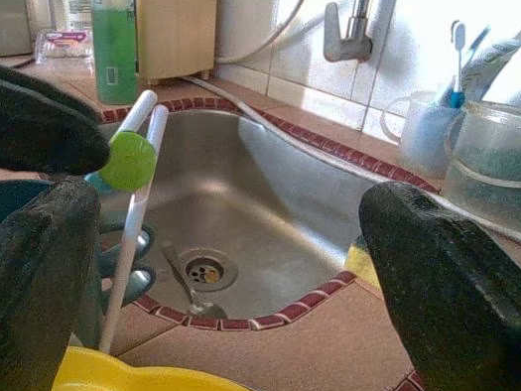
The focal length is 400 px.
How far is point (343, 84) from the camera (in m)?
0.553
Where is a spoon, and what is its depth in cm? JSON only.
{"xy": [203, 309], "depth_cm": 44.4}
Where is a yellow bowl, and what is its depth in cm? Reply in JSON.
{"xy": [96, 385], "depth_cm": 14.5}
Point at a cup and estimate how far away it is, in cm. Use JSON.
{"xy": [429, 120], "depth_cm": 40.8}
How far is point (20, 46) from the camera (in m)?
0.837
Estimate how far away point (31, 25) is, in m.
0.891
